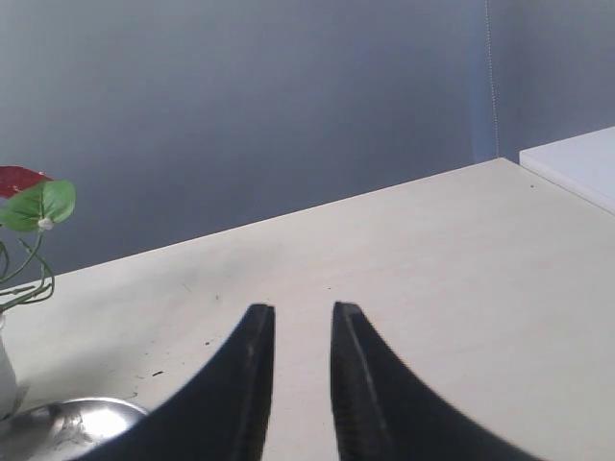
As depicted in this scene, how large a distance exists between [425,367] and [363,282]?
0.134 meters

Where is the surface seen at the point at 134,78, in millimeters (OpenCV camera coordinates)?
(-300, -231, 831)

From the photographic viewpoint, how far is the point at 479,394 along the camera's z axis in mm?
349

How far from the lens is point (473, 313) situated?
0.426 m

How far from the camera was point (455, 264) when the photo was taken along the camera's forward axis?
496 millimetres

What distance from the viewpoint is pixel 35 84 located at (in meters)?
0.816

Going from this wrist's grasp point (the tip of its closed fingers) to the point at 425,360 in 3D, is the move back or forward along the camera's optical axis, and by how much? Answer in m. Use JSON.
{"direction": "forward", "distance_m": 0.269}

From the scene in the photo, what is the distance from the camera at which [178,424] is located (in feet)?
0.217

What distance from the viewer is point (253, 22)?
2.684 feet

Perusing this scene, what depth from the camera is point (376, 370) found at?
85mm

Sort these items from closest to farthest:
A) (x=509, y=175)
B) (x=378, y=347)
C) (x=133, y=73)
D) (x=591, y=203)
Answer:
(x=378, y=347) < (x=591, y=203) < (x=509, y=175) < (x=133, y=73)

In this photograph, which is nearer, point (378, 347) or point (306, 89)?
point (378, 347)

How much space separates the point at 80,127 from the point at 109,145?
5.5cm

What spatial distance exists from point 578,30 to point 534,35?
0.068 metres

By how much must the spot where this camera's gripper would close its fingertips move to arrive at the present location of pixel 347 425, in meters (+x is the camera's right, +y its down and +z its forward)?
(0.009, 0.010, -0.027)

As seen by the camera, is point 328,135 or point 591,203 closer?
point 591,203

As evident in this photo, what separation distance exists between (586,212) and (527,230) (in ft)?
0.231

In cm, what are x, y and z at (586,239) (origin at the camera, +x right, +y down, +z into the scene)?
(28.5, 2.9, 48.6)

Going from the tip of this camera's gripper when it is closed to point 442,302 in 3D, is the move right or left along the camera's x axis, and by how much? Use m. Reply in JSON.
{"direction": "right", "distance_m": 0.129}

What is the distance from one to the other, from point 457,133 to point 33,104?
0.781 m

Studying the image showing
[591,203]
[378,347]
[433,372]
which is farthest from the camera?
[591,203]

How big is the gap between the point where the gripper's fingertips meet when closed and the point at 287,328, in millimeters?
352

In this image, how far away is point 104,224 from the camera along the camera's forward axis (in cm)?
91.5

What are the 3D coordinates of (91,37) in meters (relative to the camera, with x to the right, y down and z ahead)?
(-0.359, -0.290, 0.800)

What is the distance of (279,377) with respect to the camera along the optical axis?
40.6cm

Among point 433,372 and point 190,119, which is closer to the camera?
point 433,372

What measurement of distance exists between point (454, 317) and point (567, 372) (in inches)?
3.91
